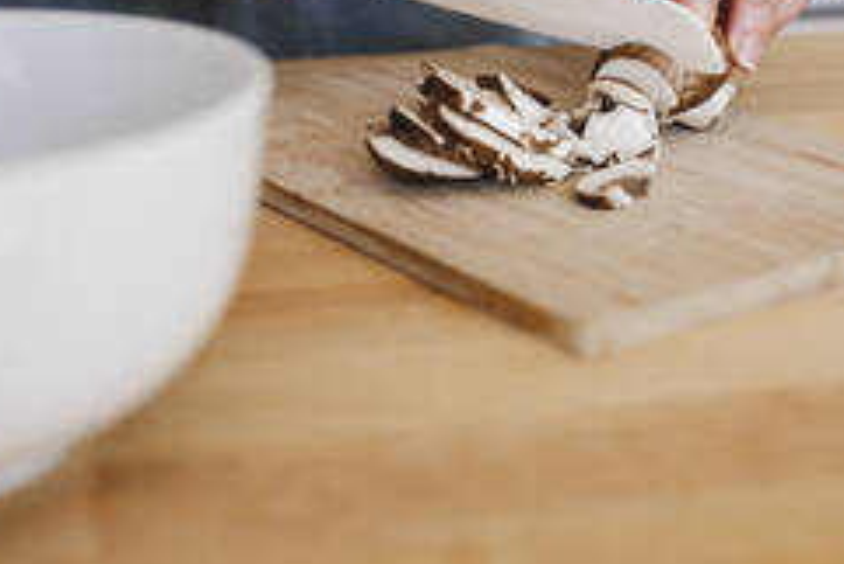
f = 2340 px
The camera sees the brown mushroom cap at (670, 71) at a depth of 36 in.
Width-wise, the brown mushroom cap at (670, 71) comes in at 2 in.
